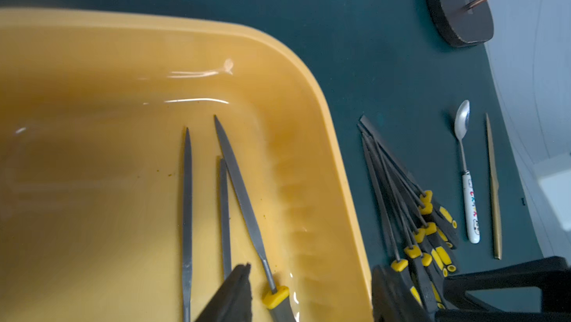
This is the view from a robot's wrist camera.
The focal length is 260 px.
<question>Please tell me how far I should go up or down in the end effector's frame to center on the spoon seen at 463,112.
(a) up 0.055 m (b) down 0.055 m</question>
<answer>b</answer>
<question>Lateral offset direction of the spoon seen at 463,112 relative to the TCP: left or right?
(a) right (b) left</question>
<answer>a</answer>
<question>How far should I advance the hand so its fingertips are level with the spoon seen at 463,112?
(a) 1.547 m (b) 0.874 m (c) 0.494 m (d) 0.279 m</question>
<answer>d</answer>
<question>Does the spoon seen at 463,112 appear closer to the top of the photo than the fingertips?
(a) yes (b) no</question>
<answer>a</answer>
